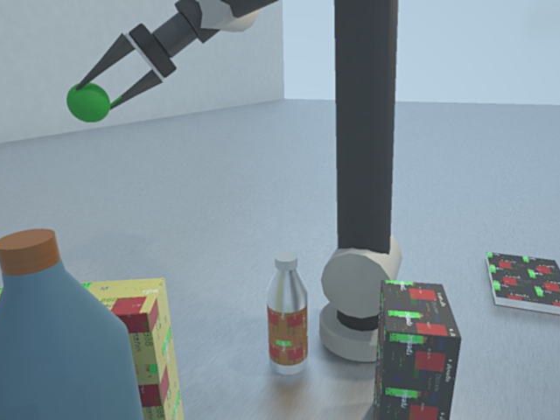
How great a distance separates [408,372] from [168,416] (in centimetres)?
22.5

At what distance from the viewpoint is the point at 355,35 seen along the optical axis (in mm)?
462

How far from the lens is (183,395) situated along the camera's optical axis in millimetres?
529

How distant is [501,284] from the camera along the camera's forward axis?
0.728 meters

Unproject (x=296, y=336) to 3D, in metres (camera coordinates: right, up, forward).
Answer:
(0.022, -0.169, 0.539)

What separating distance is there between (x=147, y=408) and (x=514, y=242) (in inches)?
35.10

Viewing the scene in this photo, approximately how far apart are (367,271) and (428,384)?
0.595 feet

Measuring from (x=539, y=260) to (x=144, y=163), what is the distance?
157.3 centimetres

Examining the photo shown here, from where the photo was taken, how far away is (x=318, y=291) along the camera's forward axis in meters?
0.760

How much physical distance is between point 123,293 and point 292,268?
22.3 centimetres

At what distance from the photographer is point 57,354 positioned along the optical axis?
0.230 meters

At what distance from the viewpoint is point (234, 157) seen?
6.325ft

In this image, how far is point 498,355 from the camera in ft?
1.895

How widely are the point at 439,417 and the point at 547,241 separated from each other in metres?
0.751

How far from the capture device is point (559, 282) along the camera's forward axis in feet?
2.396

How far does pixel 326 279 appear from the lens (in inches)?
22.13

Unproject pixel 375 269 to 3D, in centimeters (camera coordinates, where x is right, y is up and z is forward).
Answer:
(12.6, -7.8, 52.8)

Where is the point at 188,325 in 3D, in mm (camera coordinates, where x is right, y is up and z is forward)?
(-151, -191, 675)
